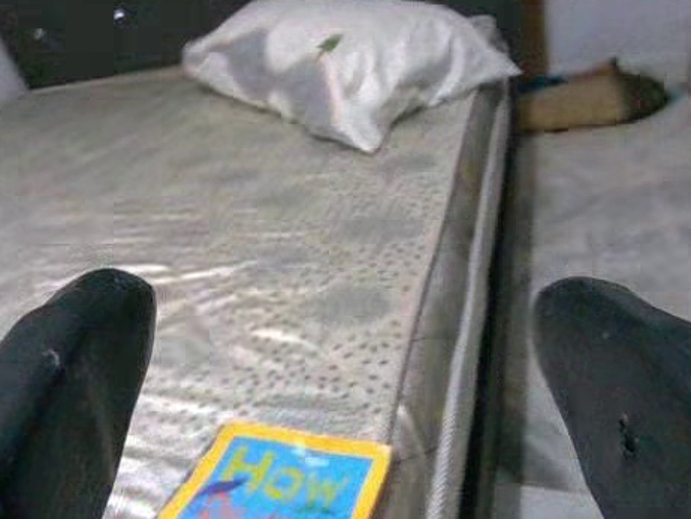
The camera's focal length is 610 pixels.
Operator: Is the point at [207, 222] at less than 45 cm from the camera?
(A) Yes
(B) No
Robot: (B)
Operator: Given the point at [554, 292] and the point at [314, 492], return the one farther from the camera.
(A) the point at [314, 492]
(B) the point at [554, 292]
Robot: (A)
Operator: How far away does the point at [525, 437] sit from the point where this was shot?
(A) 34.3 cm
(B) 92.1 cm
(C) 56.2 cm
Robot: (B)
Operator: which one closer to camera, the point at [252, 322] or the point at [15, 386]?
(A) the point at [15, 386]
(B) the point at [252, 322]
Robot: (A)
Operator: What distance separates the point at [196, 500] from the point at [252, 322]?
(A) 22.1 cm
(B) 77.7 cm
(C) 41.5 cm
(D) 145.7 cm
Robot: (A)
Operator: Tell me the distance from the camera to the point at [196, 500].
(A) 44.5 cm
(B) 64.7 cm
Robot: (A)
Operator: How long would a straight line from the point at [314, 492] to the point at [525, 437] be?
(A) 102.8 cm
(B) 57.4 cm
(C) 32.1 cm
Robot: (B)
